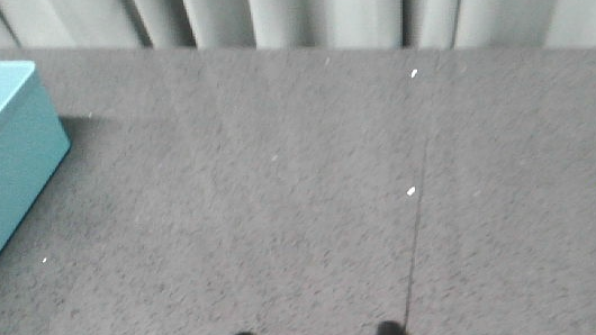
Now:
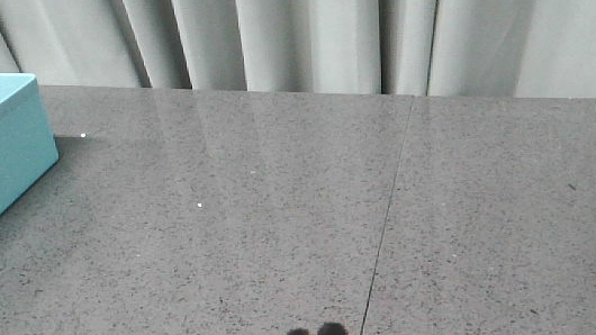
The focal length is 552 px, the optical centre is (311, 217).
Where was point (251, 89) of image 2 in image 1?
[261, 45]
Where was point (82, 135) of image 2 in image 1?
[89, 114]
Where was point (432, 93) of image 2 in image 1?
[458, 46]
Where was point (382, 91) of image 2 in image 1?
[404, 43]
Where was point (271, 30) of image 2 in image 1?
out of view
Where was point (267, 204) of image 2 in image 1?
[292, 198]
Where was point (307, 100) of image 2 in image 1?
[324, 59]
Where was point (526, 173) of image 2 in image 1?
[564, 151]
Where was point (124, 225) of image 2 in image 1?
[149, 229]
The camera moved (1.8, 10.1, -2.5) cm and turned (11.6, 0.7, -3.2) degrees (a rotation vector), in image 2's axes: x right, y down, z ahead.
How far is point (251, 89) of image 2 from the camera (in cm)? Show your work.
In image 1: (261, 45)
Lens distortion: small
Corrected for the turn = (261, 45) rotated by (-11.6, -0.7, 3.2) degrees = (263, 159)
Parallax in y = 159 - 89 = 70 px
Pixels from centre = 159 - 217 = -58 px
Depth = (focal length * move down - pixels from centre * move ahead) / parallax = (552 * 10.1 - (-58) * (-2.5)) / 70 = (5575.2 - 145) / 70 = 5430.2 / 70 = 77.6 cm
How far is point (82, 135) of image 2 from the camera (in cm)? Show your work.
In image 1: (89, 114)
Lens distortion: small
Corrected for the turn = (89, 114) rotated by (-11.6, -0.7, 3.2) degrees = (88, 214)
Parallax in y = 214 - 135 = 79 px
Pixels from centre = 214 - 217 = -3 px
Depth = (focal length * move down - pixels from centre * move ahead) / parallax = (552 * 10.1 - (-3) * (-2.5)) / 79 = (5575.2 - 7.5) / 79 = 5567.7 / 79 = 70.5 cm
